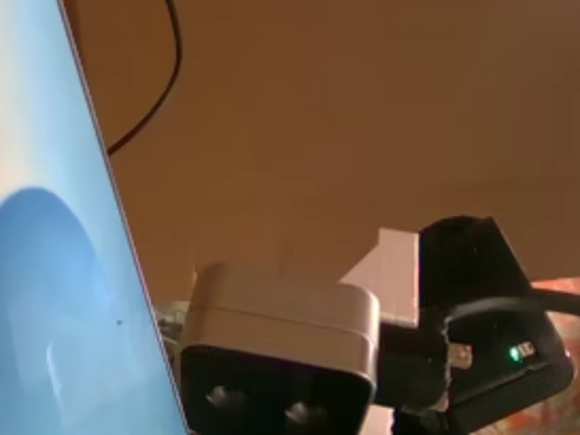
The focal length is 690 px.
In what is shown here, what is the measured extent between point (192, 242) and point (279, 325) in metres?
0.69

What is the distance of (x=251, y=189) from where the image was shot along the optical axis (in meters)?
0.79

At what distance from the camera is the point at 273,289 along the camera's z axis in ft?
0.47

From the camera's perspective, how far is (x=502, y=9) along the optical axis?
72.6cm

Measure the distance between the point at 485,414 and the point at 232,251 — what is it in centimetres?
60.4

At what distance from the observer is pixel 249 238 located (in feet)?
2.70

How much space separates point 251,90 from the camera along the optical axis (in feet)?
2.42

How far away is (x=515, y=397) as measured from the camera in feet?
0.80

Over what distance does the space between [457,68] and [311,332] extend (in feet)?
2.17

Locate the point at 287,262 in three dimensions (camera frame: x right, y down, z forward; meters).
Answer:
(-0.005, 0.054, 0.848)

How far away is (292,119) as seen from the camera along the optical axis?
756 millimetres

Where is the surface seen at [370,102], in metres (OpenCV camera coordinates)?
(0.085, -0.125, 0.757)

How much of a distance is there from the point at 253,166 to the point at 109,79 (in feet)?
0.61

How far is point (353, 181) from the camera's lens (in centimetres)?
80.1

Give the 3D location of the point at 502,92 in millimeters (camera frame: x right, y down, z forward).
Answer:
(229, -137, 769)

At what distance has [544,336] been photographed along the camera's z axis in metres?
0.23
